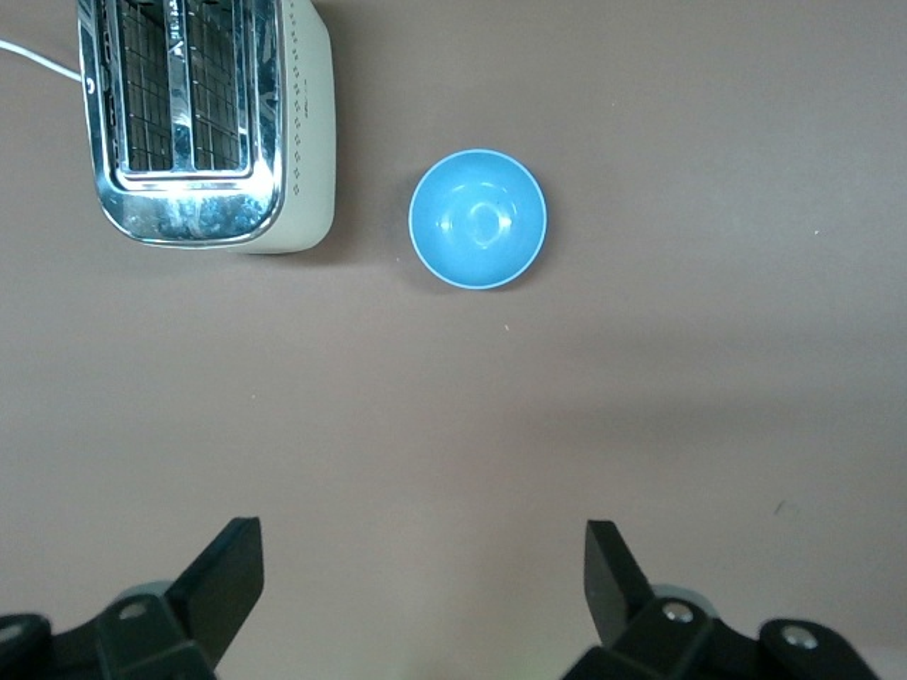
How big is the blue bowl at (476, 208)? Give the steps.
Physical size ≈ 13.6 cm
Opposite edges: (478, 149), (478, 288)
Size in the image = 288 - 149 = 139 px
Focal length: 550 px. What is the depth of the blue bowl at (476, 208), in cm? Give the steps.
Depth = focal length · physical size / size in the image = 550 · 13.6 / 139 = 53.8 cm
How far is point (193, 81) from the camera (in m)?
0.42
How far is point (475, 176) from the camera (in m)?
0.56
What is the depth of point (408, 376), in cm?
61.9
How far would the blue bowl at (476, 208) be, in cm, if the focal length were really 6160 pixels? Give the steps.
Depth = focal length · physical size / size in the image = 6160 · 13.6 / 139 = 602.7 cm
